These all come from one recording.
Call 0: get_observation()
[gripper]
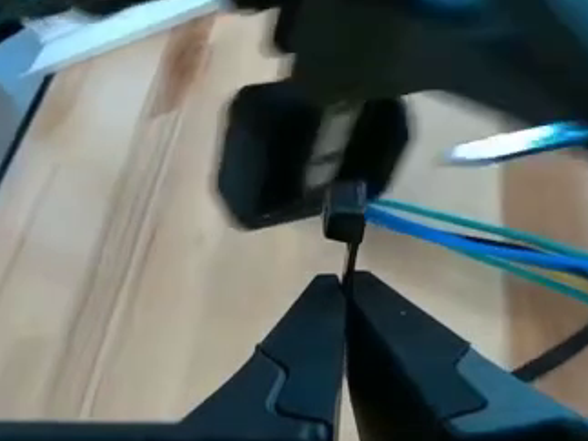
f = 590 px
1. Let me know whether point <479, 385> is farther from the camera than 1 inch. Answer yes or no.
Yes.
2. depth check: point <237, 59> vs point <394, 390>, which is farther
Point <237, 59>.
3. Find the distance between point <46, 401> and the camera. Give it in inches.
11.9 inches.
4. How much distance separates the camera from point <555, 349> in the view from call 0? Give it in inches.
6.6 inches.
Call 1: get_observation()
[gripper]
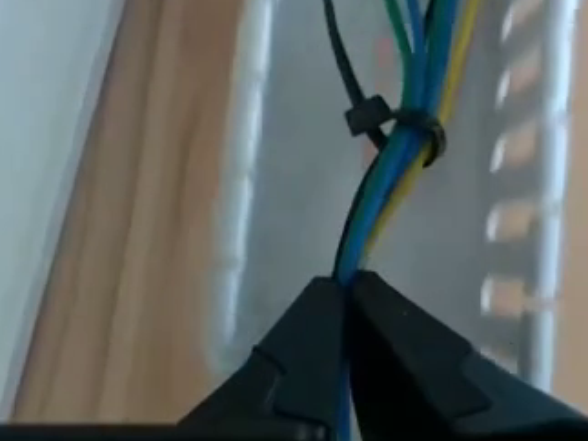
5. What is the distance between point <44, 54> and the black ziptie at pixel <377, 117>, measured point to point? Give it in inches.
3.8 inches.
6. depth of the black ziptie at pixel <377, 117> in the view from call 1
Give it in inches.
4.7 inches.
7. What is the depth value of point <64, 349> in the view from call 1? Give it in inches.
5.8 inches.
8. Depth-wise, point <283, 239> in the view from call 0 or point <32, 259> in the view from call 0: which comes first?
Point <283, 239> in the view from call 0.
